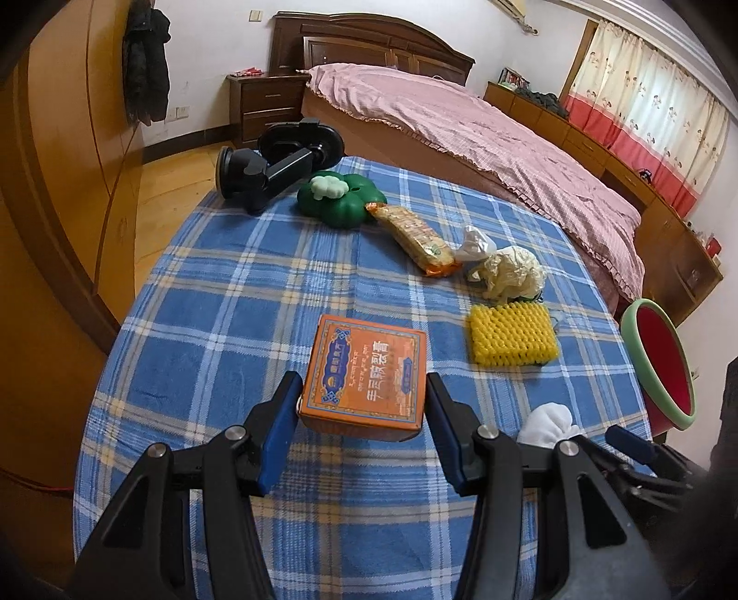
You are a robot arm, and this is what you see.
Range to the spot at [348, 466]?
Around 6 inches
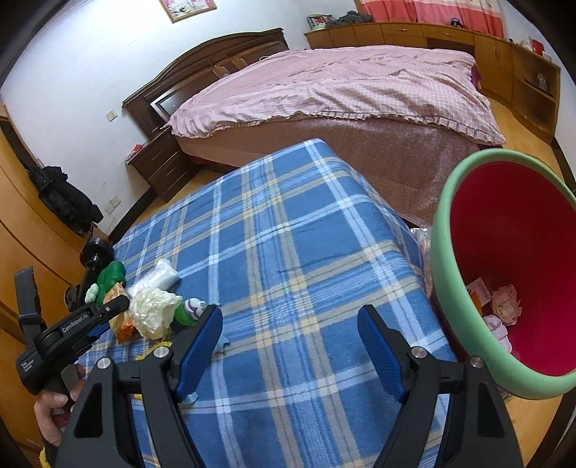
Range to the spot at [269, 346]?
Around 6 inches
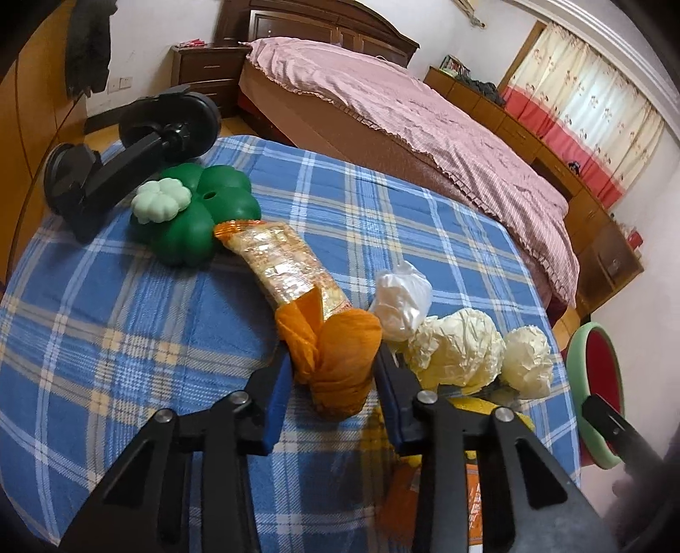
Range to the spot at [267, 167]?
Around 9 inches
